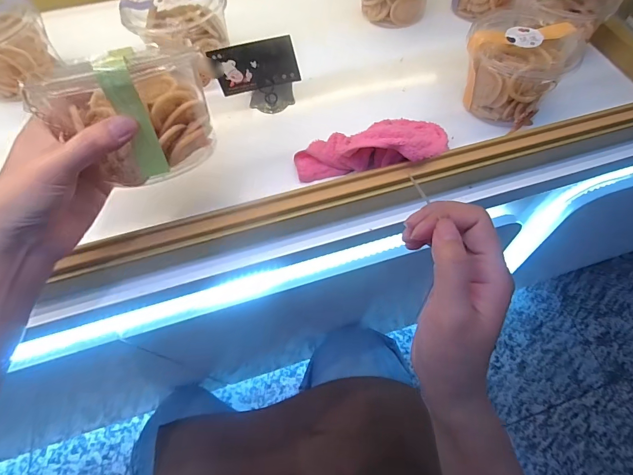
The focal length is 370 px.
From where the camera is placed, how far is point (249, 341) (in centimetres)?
91.9

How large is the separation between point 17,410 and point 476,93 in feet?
3.619

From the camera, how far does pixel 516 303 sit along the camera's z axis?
91.2cm

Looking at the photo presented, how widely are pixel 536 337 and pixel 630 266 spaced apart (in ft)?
1.153

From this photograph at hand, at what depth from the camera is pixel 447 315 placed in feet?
0.698

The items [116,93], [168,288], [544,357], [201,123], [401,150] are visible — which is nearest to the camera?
[116,93]

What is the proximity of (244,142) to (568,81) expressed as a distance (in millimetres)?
423

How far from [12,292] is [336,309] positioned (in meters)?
0.705

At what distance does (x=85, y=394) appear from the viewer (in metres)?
0.941

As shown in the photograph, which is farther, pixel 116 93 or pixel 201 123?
pixel 201 123

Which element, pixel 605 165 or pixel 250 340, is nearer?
pixel 605 165

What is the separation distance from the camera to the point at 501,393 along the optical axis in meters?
0.827

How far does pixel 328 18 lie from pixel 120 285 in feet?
1.502

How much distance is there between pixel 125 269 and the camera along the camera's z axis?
0.349 m

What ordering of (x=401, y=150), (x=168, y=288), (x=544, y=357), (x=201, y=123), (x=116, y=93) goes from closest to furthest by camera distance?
1. (x=116, y=93)
2. (x=201, y=123)
3. (x=401, y=150)
4. (x=168, y=288)
5. (x=544, y=357)

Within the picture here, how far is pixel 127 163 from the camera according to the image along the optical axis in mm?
281

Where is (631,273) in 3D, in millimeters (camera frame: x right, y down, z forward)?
(837, 94, 919)

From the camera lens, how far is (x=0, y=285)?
0.267 metres

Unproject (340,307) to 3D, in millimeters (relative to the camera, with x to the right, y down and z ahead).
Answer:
(65, 164, 917)

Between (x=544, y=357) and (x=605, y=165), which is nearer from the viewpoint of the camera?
(x=605, y=165)

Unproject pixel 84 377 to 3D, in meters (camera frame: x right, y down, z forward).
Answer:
(-0.525, 0.314, 0.948)

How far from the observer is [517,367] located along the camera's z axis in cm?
84.9

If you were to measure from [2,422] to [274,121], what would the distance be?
90.7 centimetres
